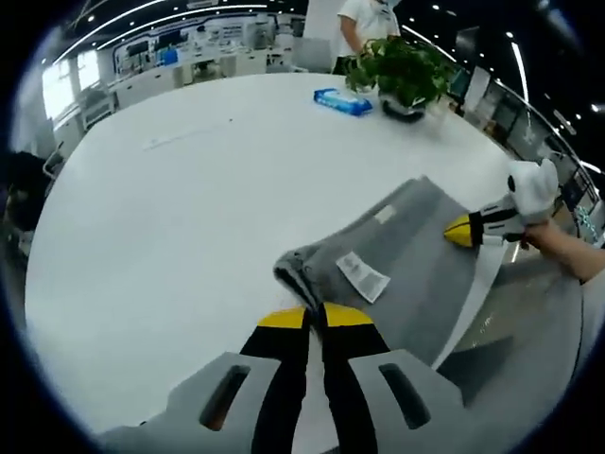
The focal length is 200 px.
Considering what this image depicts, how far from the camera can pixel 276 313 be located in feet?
0.308

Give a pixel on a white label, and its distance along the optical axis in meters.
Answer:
(363, 278), 0.200 meters

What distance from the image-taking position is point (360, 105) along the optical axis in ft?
1.676

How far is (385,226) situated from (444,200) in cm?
17.0

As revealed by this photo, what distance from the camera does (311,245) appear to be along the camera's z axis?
0.727ft

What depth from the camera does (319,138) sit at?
15.55 inches

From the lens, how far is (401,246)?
0.236m

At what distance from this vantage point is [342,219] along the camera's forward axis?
263mm

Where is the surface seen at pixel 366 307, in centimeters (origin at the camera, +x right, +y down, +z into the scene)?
(5.6, 8.8, 18.3)

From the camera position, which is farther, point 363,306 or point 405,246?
point 405,246

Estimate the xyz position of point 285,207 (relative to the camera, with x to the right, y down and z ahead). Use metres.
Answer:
(-0.032, -0.017, 0.264)

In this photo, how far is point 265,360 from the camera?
0.057 meters

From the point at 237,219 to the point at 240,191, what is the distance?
51mm

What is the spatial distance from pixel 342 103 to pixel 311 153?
0.953ft

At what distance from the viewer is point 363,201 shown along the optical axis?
291mm

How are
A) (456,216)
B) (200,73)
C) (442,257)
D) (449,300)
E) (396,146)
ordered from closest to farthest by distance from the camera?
(449,300)
(442,257)
(456,216)
(396,146)
(200,73)

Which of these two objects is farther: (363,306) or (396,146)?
(396,146)

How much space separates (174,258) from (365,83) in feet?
2.321
